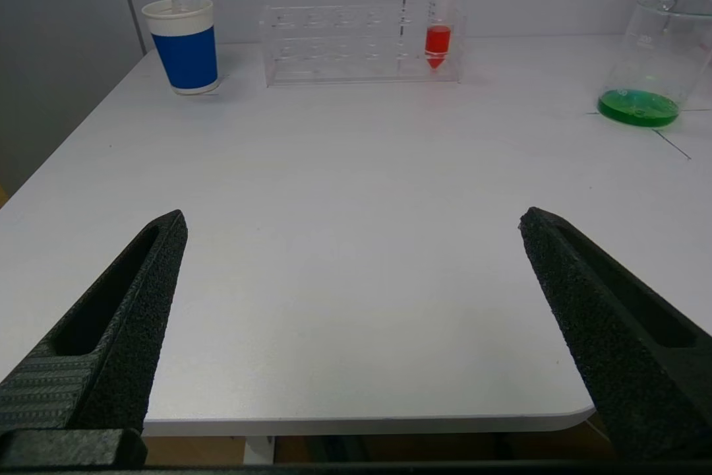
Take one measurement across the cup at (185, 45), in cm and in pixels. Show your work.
Actual size ≈ 6.6 cm
Endpoints: (157, 48), (214, 44)
Size in pixels = √((214 − 157)² + (48 − 44)²) = 57 px
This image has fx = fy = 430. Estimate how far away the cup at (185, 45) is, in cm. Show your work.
Depth = focal length × actual size ÷ size in pixels = 430 × 6.6 ÷ 57 = 49.8 cm
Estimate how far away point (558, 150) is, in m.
0.402
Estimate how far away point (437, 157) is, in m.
0.400
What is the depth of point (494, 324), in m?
0.257
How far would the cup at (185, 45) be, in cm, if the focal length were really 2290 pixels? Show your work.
Depth = focal length × actual size ÷ size in pixels = 2290 × 6.6 ÷ 57 = 265.2 cm
